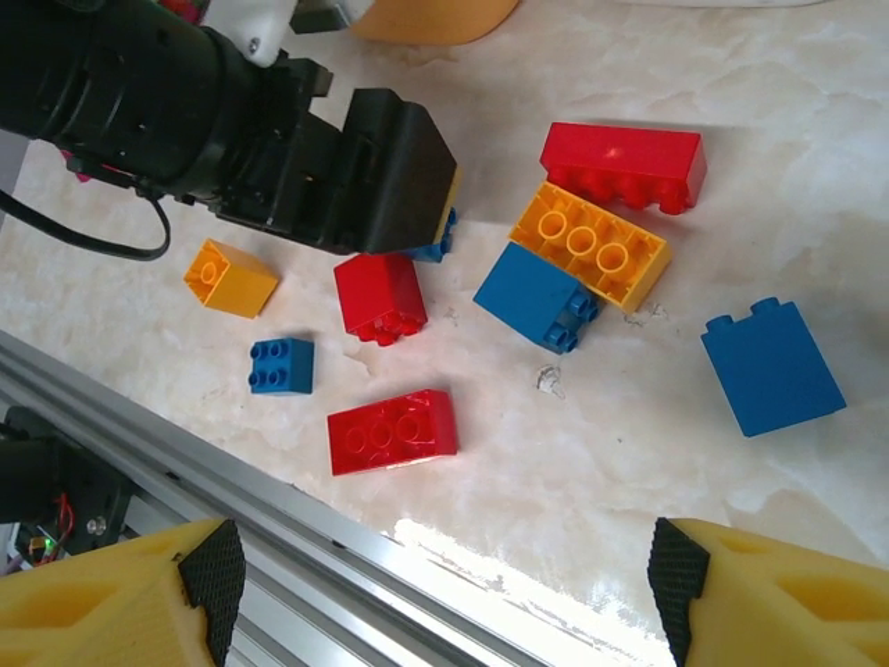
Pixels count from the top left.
> To swap the blue brick at (779, 385) and the yellow-orange studded plastic brick at (613, 256), which way should someone at the camera slide the yellow-orange studded plastic brick at (613, 256), left or right?
right
> Which side of the yellow-orange studded plastic brick at (613, 256) is its far side from the gripper, left or right, as the camera sees it?
right
> If the arm jogs its gripper a bit to the right in the camera image, does that move it toward or away from the blue brick at (779, 385)?
toward
